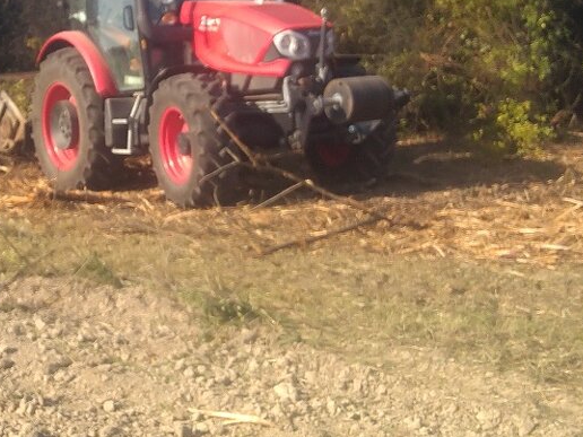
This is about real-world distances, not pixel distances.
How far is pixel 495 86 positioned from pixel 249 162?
400 cm

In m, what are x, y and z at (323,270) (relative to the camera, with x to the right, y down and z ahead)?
(0.19, 0.31, 7.03)

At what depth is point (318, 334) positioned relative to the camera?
5.75m

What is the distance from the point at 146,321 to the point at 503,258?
8.12 ft

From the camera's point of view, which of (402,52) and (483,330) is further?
(402,52)

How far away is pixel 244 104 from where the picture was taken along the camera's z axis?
8647 millimetres

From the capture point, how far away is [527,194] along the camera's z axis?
919 centimetres

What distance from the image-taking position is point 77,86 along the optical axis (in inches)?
374

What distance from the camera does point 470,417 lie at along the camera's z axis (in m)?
4.71

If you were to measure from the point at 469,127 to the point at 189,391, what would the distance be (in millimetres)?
7572

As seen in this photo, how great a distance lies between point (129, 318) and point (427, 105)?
22.5 ft

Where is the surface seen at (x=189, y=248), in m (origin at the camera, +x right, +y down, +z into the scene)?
(-0.67, 0.20, 7.48)

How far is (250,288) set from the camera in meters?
6.54

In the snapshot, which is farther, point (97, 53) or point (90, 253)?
point (97, 53)

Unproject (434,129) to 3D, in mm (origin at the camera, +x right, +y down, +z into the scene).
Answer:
(1489, -948, 12355)

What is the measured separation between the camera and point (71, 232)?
8203 mm

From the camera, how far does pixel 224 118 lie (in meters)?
8.35

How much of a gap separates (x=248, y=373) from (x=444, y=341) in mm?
1000

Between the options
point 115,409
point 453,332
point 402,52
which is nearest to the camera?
point 115,409

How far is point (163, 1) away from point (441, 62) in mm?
3699

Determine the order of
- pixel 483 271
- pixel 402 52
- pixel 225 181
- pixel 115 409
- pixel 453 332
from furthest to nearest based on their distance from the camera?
pixel 402 52
pixel 225 181
pixel 483 271
pixel 453 332
pixel 115 409

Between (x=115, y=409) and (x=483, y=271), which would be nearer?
(x=115, y=409)

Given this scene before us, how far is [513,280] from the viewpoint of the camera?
6.76 metres
